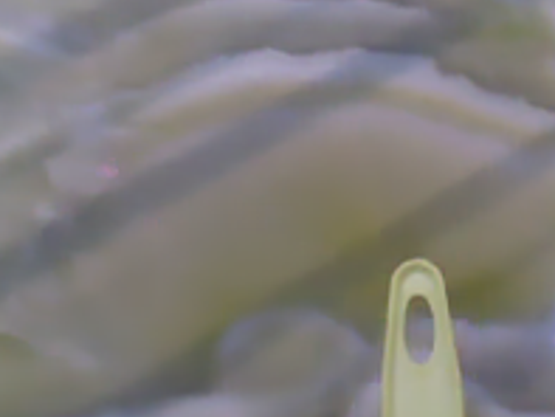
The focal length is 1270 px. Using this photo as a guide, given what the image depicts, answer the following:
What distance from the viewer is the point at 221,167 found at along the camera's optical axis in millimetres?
299

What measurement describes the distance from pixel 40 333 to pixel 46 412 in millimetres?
17

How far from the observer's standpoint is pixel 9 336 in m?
0.285

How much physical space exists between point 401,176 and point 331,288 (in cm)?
3.2

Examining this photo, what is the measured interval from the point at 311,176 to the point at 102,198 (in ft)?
0.155

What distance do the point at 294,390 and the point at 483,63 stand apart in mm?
93

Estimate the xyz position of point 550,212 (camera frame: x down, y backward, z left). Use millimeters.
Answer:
(1, -304, -66)

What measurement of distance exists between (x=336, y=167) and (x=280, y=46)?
0.032 meters

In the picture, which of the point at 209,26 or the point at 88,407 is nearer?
the point at 88,407

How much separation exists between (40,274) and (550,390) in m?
0.119

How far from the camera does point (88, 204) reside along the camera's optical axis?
0.293m

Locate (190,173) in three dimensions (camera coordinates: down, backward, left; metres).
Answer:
(-0.008, -0.297, 0.020)

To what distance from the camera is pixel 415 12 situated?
1.026 ft

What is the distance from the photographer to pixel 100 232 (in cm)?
29.2

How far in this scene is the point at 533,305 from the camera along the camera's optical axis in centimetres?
29.8

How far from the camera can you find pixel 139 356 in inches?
11.28

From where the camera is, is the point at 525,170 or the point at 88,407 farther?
the point at 525,170

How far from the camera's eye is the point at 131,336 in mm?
287

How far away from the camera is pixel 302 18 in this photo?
30.9 cm

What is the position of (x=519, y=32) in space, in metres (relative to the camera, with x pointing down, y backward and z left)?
(-0.044, -0.314, -0.060)
